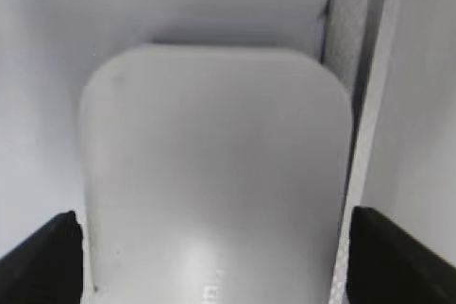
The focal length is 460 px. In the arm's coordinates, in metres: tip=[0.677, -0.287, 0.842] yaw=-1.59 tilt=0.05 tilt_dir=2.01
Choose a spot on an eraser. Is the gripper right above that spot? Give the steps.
Eraser: pixel (216, 153)
Spot straight below the gripper: (213, 241)
Error right in the picture ≈ 0.001 m
Error up in the picture ≈ 0.025 m
Picture right, in the arm's axes = (cos(yaw), sin(yaw)) = (cos(-1.59), sin(-1.59)) = (-0.019, -1.000)
Picture up, in the arm's axes = (-sin(yaw), cos(yaw)) = (1.000, -0.019)
Move = error right × picture right + error up × picture up = 0.001 × (-0.019, -1.000) + 0.025 × (1.000, -0.019) = (0.025, -0.001) m
Goal = tip + move = (0.677, -0.287) + (0.025, -0.001) = (0.702, -0.288) m
Distance to move = √(0.025² + (-0.001)²) = 0.025 m
Lined up (within 0.02 m)? 0.025 ≥ 0.02, so no
